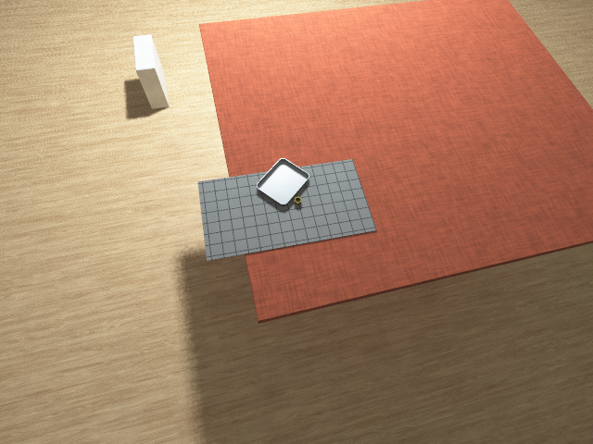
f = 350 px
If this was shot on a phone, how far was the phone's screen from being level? Approximately 26 deg
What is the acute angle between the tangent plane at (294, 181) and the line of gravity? Approximately 90 deg
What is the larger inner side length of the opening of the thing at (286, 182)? Approximately 4.8 inches
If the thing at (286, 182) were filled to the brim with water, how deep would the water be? Approximately 0.4 inches
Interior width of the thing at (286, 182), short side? Approximately 3.8 inches
